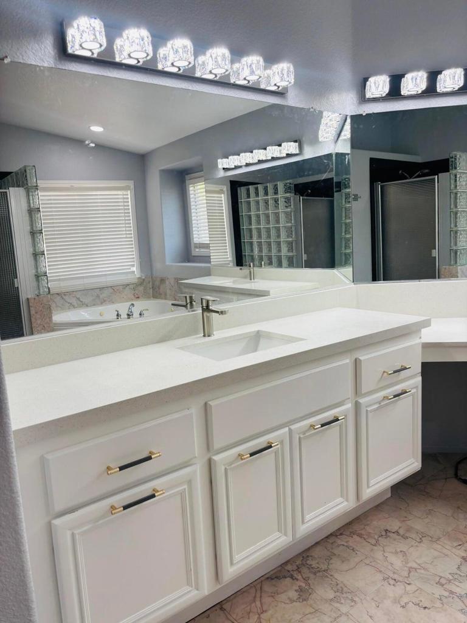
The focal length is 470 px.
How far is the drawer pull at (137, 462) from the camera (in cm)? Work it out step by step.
Edges: (106, 471), (160, 453)
Real span ≈ 15.8 cm
Apparent span = sqrt((160 - 106)^2 + (471 - 453)^2) = 57 px
Depth = focal length * real span / apparent span = 470 * 15.8 / 57 = 130.3 cm
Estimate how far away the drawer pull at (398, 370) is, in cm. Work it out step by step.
Edges: (383, 374), (411, 366)
Real span ≈ 12.6 cm
Apparent span = sqrt((411 - 383)^2 + (374 - 366)^2) = 29 px
Depth = focal length * real span / apparent span = 470 * 12.6 / 29 = 204.2 cm
